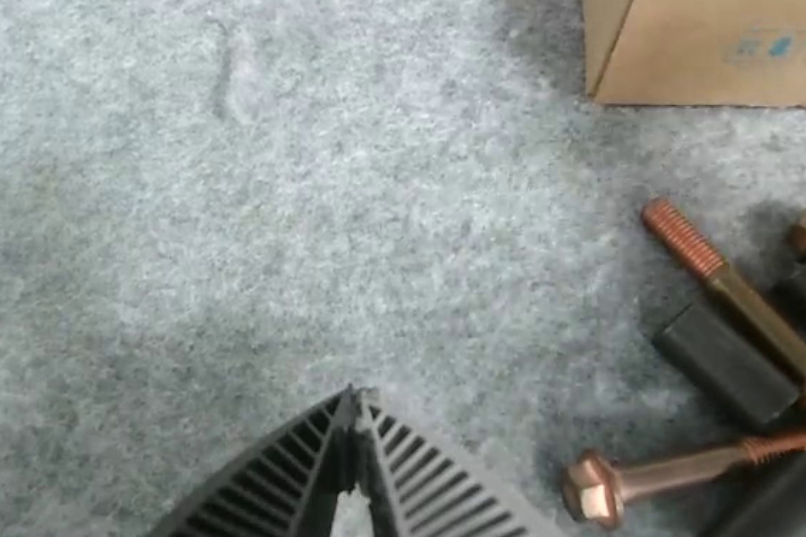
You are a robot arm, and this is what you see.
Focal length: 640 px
Not the length, the width: how wide is the sleeve near (724, 366)? In centimetres, please. Reply in plain English.
The sleeve near (724, 366) is roughly 1.6 cm across.
Estimate, in the real 3D scene, the distance from the sleeve near (724, 366) to the bolt near (662, 476). In centimetres, please. Reply in plain English.
The vector from the sleeve near (724, 366) to the bolt near (662, 476) has a length of 3.3 cm.
What depth does the camera see the bolt near (662, 476) at? In centimetres, please. Reply in plain English.
The estimated depth of the bolt near (662, 476) from the camera is 16.2 cm.
